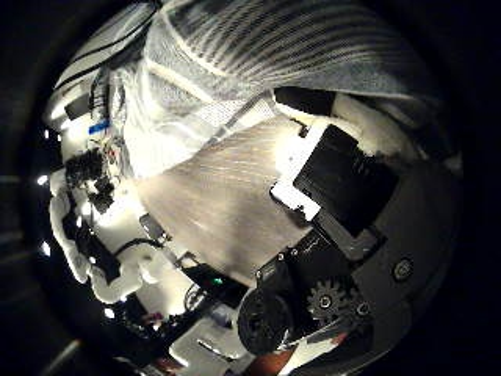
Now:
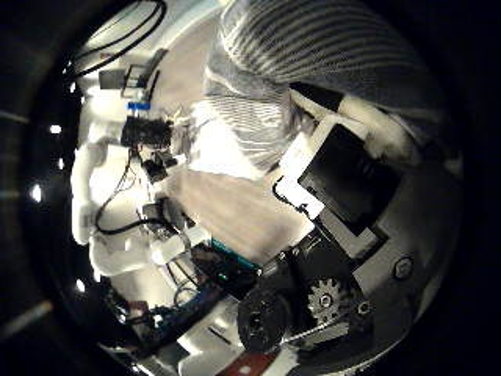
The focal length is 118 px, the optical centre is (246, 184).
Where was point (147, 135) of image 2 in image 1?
[82, 172]
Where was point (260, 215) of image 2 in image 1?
[208, 238]
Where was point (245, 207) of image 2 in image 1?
[191, 227]
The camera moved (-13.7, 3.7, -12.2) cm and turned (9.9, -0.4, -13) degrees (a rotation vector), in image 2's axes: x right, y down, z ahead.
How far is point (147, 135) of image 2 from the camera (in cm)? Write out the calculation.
Match in image 1: (82, 172)
Lens distortion: too large to triangulate
Depth by eye ≈ 27.7 cm
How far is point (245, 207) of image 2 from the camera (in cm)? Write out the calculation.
Match in image 1: (191, 227)
Lens distortion: too large to triangulate
Depth by eye ≈ 34.2 cm
